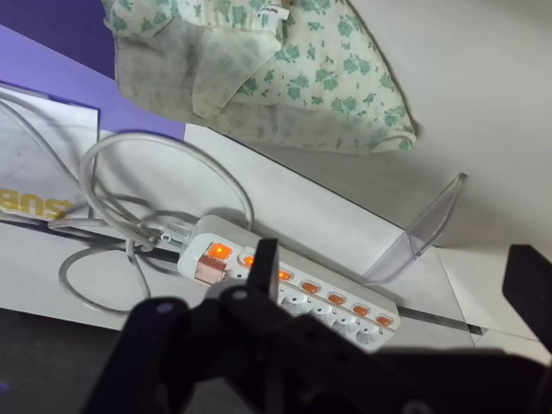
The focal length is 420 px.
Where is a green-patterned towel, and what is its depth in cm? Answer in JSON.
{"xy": [263, 69], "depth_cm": 42.2}
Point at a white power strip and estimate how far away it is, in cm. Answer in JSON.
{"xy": [319, 294], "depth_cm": 54.7}
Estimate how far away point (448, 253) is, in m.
0.579
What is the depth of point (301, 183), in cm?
49.9
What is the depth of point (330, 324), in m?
0.584
